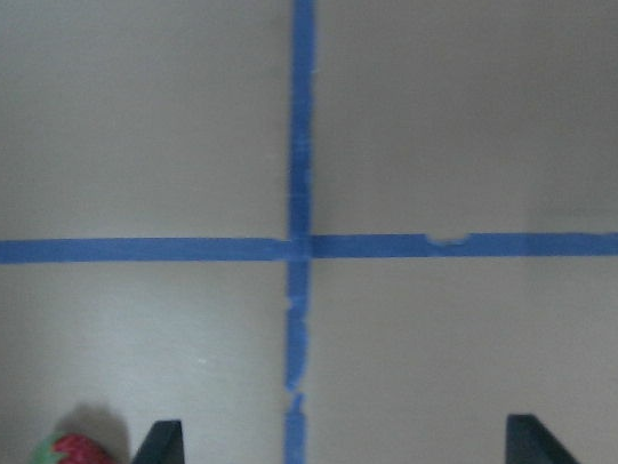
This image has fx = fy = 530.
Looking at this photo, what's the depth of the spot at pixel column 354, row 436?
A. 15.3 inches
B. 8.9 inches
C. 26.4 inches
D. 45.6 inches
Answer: B.
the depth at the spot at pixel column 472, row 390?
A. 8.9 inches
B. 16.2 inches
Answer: A.
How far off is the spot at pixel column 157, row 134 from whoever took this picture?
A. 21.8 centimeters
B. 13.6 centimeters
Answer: A.
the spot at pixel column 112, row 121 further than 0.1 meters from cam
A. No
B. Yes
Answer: B.
